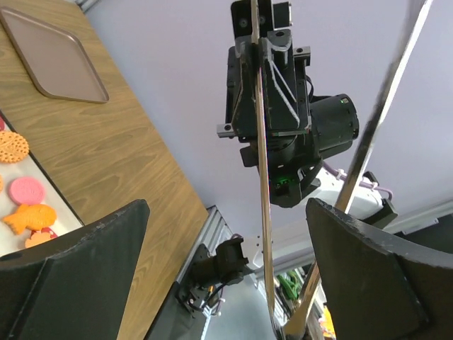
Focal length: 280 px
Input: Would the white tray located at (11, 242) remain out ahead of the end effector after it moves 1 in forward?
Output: Yes.
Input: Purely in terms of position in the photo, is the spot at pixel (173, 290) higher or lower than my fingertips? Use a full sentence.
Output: The spot at pixel (173, 290) is lower in the photo.
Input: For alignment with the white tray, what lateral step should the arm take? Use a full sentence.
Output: The left-right offset of the white tray with respect to the end effector is 10.6 in to the left.
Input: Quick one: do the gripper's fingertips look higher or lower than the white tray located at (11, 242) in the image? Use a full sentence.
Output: In the image, the gripper's fingertips appear higher than the white tray located at (11, 242).
